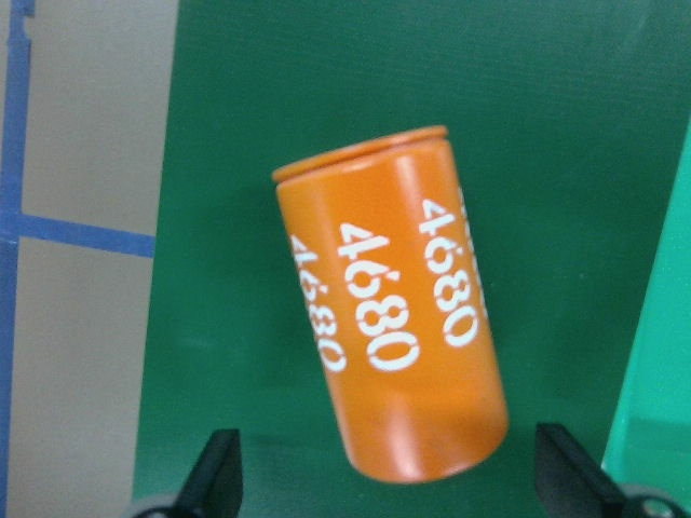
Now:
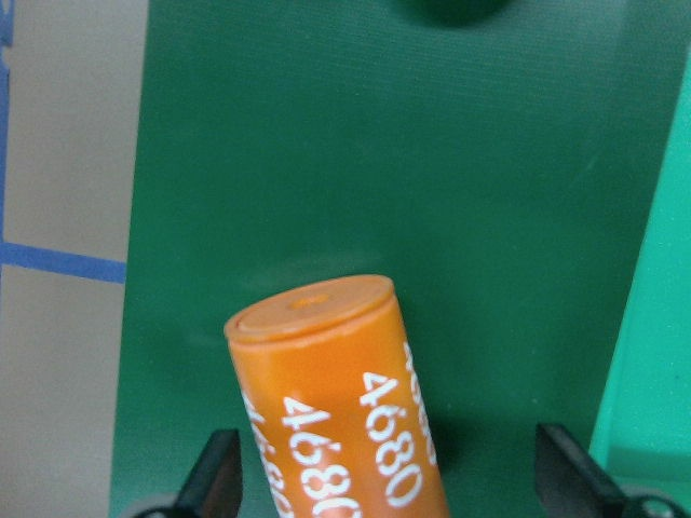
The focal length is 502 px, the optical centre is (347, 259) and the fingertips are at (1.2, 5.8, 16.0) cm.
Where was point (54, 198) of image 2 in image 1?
[73, 167]
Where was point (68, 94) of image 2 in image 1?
[89, 63]
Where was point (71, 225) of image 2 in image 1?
[93, 194]
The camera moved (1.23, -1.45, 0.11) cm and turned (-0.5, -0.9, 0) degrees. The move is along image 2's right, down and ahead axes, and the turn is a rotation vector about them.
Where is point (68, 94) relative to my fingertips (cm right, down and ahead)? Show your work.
In image 1: (89, 63)
Lens distortion: small
With the camera's turn undone = (89, 63) rotated by (0.5, 0.9, 0) degrees = (98, 60)
Shift in y = 60 - 94 = -34 px
Pixels from centre = 60 - 259 = -199 px
Depth = (focal length · move down - pixels from centre · move ahead) / shift = (502 · (-1.45) - (-199) · 0.11) / (-34) = (-727.9 - (-21.89)) / (-34) = -706.01 / (-34) = 20.8 cm
Right of the camera = (x - centre x) · depth / focal length = (68 - 347) · 20.8 / 502 = -11.6 cm
Down from the camera = (y - centre y) · depth / focal length = (94 - 259) · 20.8 / 502 = -6.8 cm
Offset = (right, down, depth) - fingertips = (-11.6, -6.8, 20.8) - (1.2, 5.8, 16.0) = (-12.8, -12.6, 4.8) cm
Between the fingers? no
